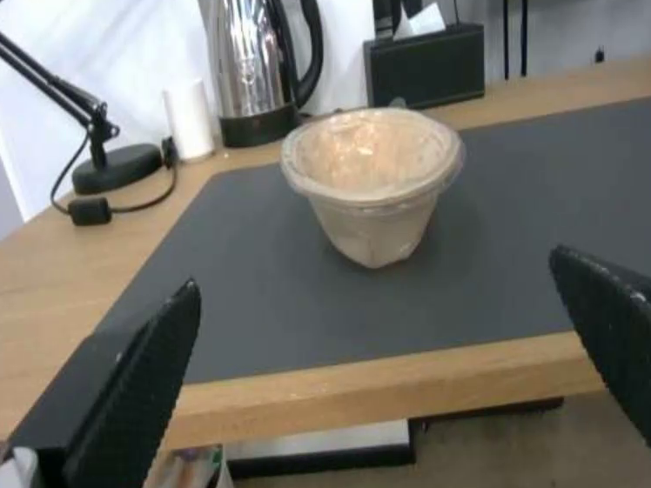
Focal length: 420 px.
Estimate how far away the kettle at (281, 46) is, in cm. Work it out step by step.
Actual size ~ 20.0 cm
Edges: (209, 54), (322, 43)
Apparent size = sqrt((322 - 209)**2 + (54 - 43)**2) = 114 px
Depth = focal length * actual size / apparent size = 420 * 20.0 / 114 = 73.7 cm
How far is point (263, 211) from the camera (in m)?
0.477
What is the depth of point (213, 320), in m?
0.311
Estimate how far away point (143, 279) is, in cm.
38.6
